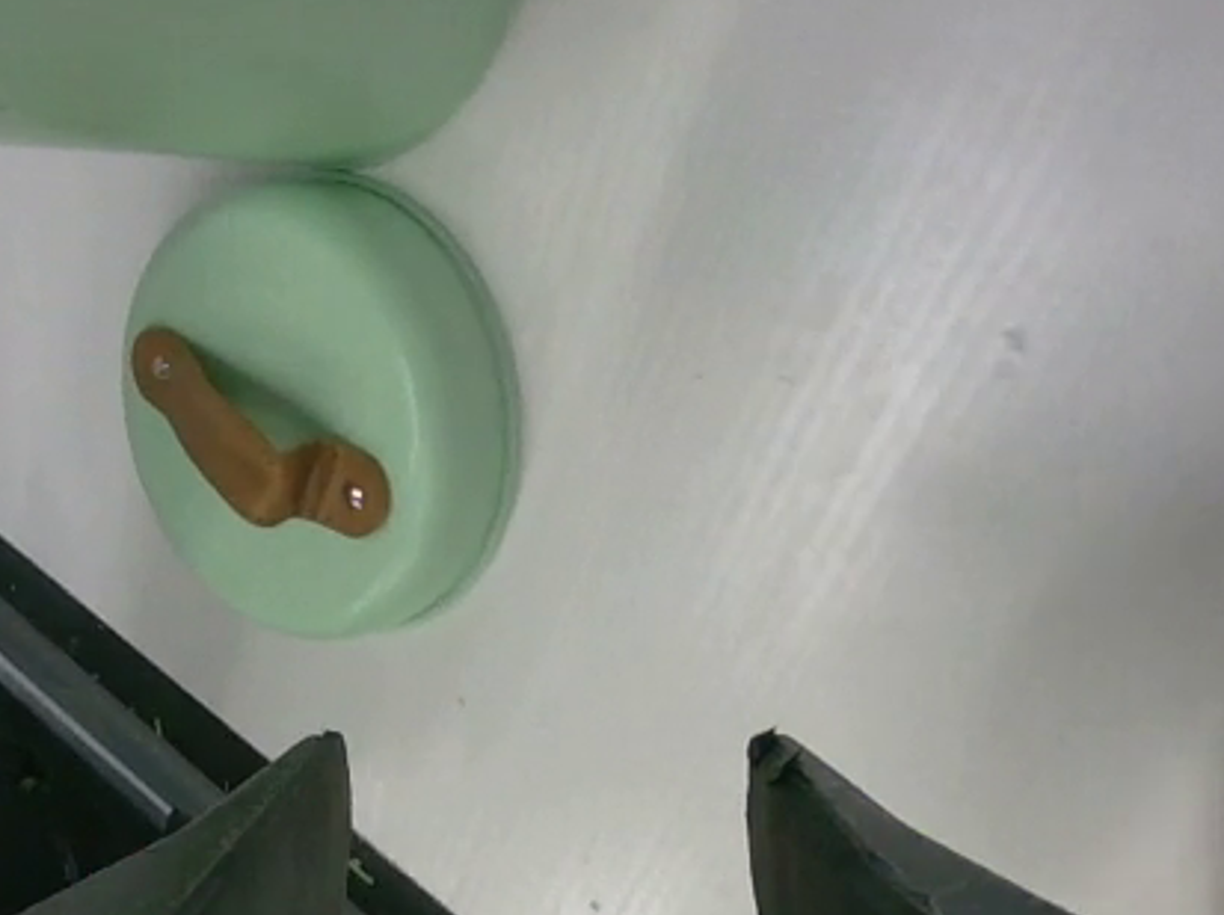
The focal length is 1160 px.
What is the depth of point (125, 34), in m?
0.18
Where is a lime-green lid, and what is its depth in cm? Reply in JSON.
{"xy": [333, 306], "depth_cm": 24.1}
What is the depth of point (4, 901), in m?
0.35
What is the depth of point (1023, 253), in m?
0.19
